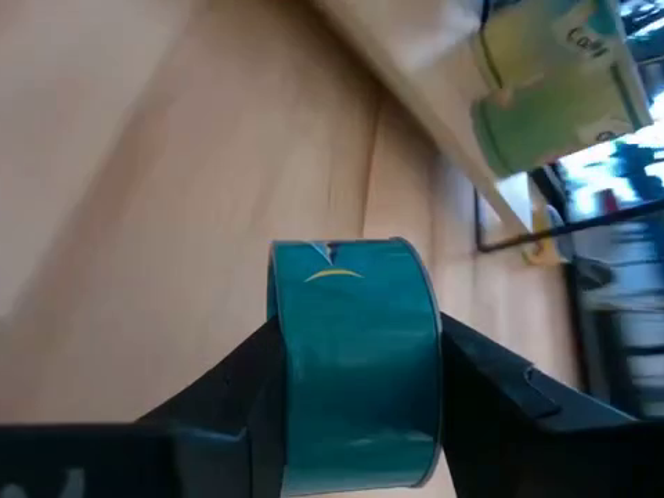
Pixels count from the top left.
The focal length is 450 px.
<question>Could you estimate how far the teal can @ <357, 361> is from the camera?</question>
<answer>Close to 3.5 inches.</answer>
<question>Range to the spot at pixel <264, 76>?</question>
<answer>About 9.2 inches.</answer>
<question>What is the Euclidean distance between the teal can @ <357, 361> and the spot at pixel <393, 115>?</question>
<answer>Looks like 11.0 inches.</answer>
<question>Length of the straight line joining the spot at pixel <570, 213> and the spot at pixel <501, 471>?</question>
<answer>26.1 inches</answer>
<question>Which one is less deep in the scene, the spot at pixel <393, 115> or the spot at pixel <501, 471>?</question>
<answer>The spot at pixel <501, 471> is closer to the camera.</answer>
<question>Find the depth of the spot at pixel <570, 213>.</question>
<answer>25.5 inches.</answer>
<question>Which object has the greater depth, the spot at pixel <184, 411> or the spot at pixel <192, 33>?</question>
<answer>The spot at pixel <192, 33> is farther.</answer>
